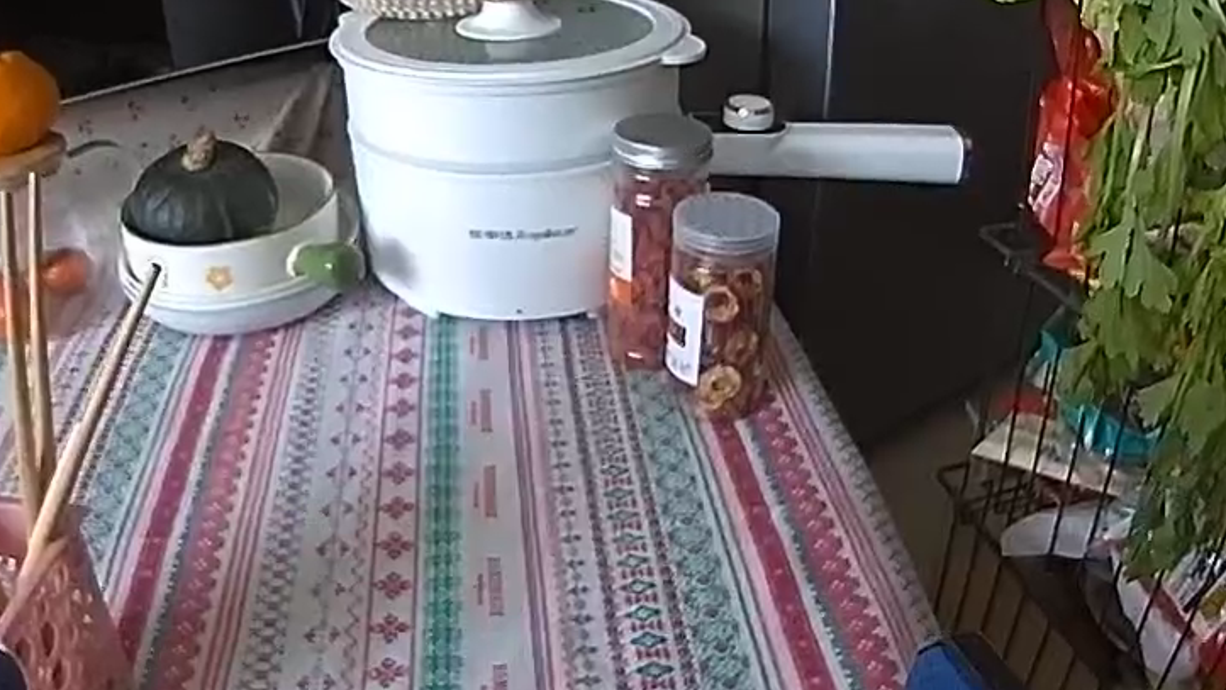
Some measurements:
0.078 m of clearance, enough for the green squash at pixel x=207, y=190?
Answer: no
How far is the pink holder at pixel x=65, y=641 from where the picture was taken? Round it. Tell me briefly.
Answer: About 0.39 m.
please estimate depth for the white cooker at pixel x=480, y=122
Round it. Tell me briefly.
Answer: 0.60 m, roughly.
